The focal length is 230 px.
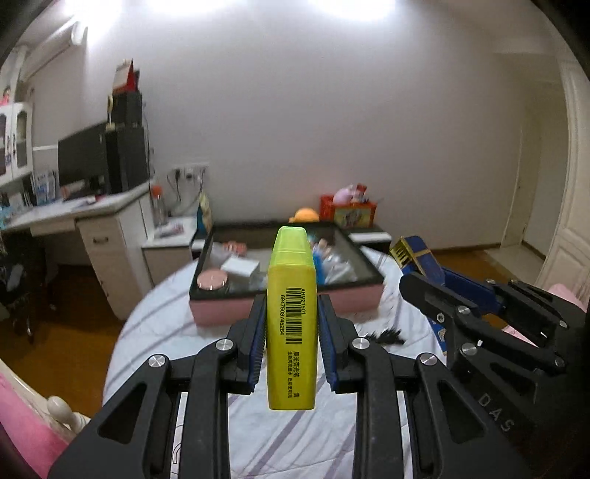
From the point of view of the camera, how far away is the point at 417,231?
70.06 inches

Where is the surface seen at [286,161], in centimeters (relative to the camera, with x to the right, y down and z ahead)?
(-1.6, -51.2, 137.1)

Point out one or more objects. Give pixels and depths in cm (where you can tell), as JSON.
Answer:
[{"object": "blue case", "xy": [420, 258], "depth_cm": 12.3}, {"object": "black hair clip", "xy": [385, 335], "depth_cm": 27.0}, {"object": "striped white bedspread", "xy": [155, 332], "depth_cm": 26.3}, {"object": "yellow highlighter", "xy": [291, 324], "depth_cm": 10.4}, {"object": "desk", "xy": [92, 221]}]

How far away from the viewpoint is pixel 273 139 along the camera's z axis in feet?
4.25

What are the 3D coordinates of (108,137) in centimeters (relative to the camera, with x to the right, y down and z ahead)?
(-93.3, -54.1, 80.2)

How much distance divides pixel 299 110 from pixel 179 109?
0.75 m

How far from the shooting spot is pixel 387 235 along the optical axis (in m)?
1.33

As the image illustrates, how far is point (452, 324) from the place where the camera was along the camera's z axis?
0.252 feet

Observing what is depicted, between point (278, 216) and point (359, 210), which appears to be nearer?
point (359, 210)

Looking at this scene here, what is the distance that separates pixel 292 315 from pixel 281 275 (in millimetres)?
22

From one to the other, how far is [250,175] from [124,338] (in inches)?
49.74

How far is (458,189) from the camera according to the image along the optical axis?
1668 millimetres

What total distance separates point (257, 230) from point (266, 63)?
3.981 ft

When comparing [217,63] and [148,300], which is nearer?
[148,300]

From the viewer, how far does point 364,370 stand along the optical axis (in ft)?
0.22

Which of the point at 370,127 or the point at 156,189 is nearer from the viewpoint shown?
the point at 156,189

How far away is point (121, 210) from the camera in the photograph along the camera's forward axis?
85.9cm

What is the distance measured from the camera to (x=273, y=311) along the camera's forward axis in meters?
0.11
